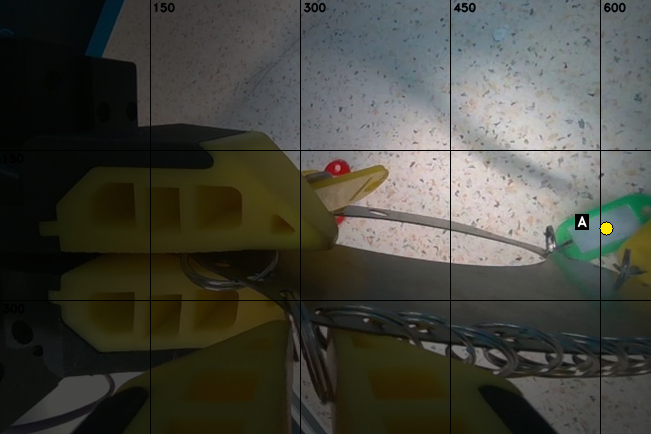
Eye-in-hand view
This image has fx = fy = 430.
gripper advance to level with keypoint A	11.3 cm
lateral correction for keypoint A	right
